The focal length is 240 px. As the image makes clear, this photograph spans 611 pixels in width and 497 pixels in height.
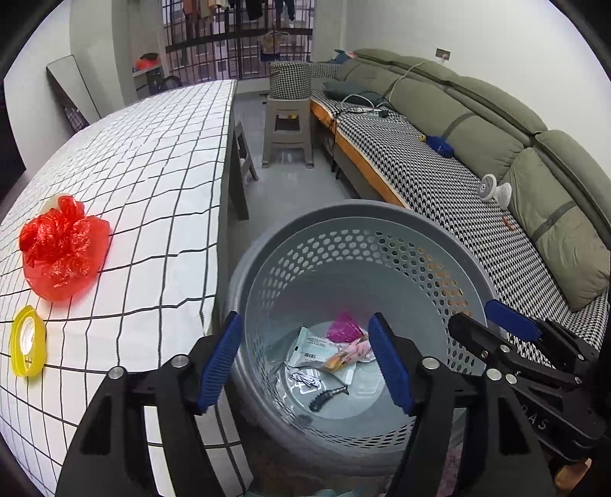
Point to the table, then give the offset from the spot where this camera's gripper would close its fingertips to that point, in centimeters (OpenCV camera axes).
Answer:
(153, 172), offset (-20.4, -14.6, 12.0)

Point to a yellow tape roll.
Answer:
(28, 340)

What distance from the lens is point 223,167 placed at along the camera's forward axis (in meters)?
0.25

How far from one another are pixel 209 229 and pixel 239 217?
1.11 m

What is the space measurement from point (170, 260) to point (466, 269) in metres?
0.30

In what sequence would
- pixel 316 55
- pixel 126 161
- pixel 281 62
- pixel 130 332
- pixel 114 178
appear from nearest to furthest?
pixel 130 332 → pixel 114 178 → pixel 126 161 → pixel 281 62 → pixel 316 55

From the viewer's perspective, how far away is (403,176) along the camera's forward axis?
781 millimetres

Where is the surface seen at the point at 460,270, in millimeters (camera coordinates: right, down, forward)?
(179, 17, 228)

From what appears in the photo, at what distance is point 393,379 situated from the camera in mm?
78

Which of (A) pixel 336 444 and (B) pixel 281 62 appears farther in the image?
(B) pixel 281 62

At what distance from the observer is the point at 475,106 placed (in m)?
0.91

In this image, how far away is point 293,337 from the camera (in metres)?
0.39

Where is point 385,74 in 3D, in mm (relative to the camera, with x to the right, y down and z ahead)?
(695, -1576, 1499)

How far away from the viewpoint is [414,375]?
6.9cm

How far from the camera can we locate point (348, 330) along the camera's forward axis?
40.8cm

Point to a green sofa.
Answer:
[497,115]

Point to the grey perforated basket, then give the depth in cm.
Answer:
[386, 226], 26.7 cm

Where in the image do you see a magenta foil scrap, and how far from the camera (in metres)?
[344,329], 0.411 metres

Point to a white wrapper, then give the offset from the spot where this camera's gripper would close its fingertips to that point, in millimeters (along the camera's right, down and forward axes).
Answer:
(309, 346), offset (7, 120, 249)

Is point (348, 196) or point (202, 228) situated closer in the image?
point (202, 228)

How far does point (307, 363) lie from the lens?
368mm

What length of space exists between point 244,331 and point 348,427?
27.6cm

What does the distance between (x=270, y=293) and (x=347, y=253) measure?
118 millimetres
